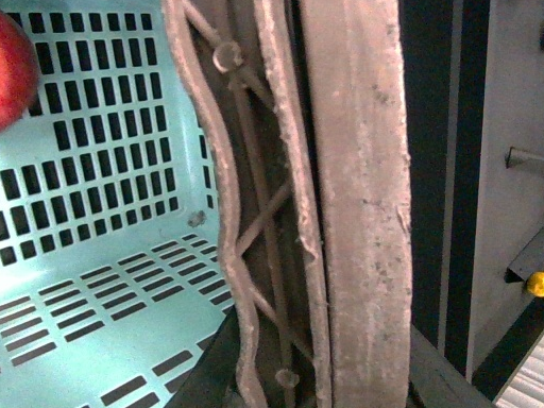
The real-world distance between the slotted floor at <85, 290> and point <115, 172> is approximately 9.5 cm.
The slotted floor at <85, 290> appears at a camera distance of 30.5 cm.
The distance from the camera to point <115, 172> minus the distance to point <80, 35> comes out to 4.6 cm.
Going straight from point <200, 176> to point <1, 279> covers 17.0 cm.
